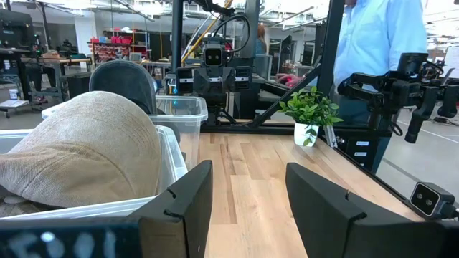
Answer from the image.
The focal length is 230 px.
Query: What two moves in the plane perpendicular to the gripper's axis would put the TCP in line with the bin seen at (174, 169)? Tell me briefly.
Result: It's 7.1cm left and 6.8cm down.
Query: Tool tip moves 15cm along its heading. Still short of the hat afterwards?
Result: No
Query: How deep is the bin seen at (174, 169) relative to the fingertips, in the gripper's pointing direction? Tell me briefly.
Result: I'd say 12.3cm.
